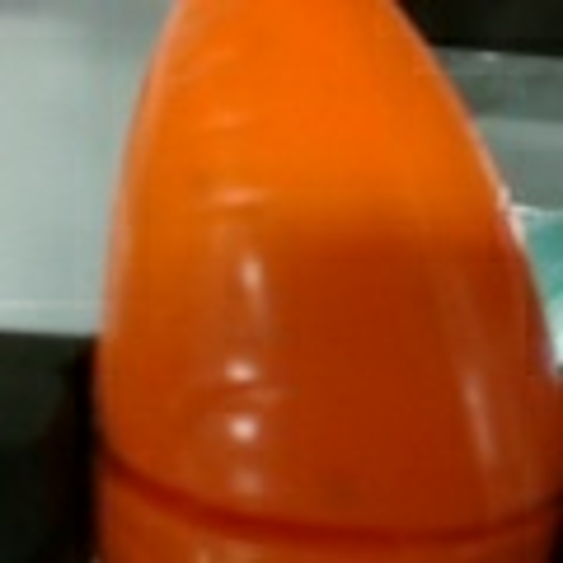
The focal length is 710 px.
How far does the spot at pixel 443,35 lie from the point of view of this shot, in inches? Just the number. 8.4
How far does the spot at pixel 58,307 lie from the point of view of this shot, in inches? Just the number. 10.8
How far does the spot at pixel 82,279 lie from the point of view of this shot, in inches? Just the number. 10.7
How far does the spot at pixel 82,227 lie from the point of view of this shot, in inches? Just the number. 10.5
How far does the spot at pixel 7,260 lie from the point of view of this shot, in inches? Just the number. 10.7
